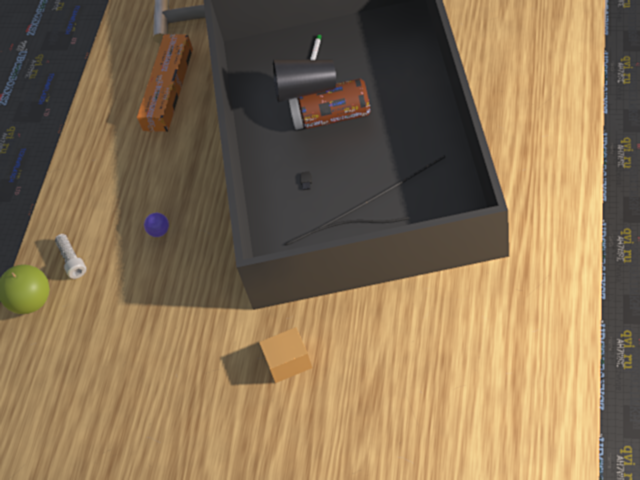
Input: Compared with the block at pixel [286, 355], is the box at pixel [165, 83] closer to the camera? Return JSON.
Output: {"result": false}
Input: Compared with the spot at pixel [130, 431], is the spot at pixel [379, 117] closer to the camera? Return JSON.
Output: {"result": false}
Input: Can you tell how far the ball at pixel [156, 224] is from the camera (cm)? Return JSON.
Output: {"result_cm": 179}
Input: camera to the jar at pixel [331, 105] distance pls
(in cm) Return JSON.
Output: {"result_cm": 185}
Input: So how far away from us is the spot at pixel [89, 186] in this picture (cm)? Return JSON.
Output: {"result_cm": 191}
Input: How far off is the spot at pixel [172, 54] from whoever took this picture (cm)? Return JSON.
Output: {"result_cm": 201}
